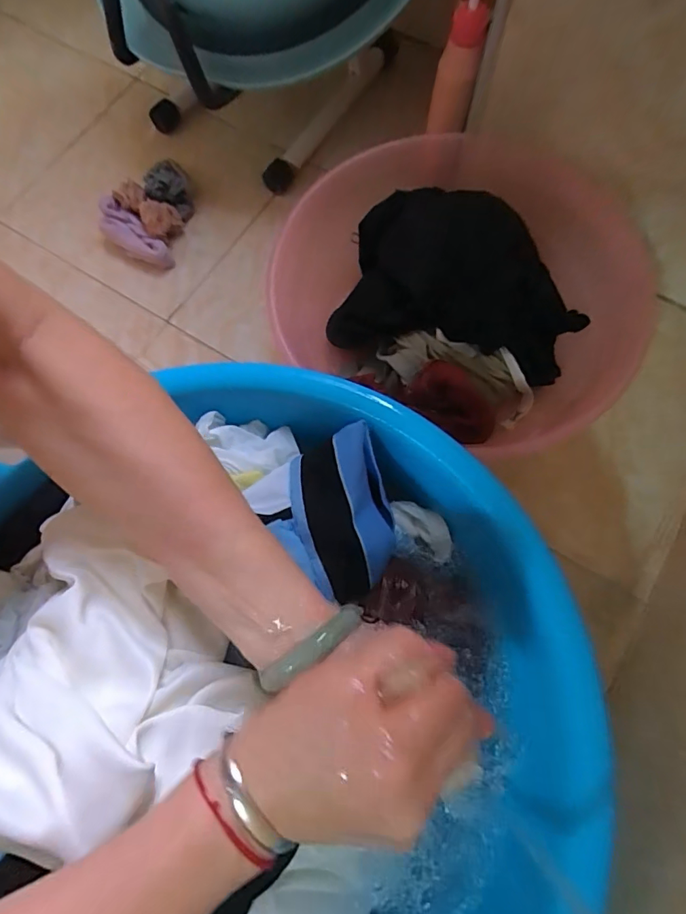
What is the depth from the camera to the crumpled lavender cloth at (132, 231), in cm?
60.0
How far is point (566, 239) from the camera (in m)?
0.450
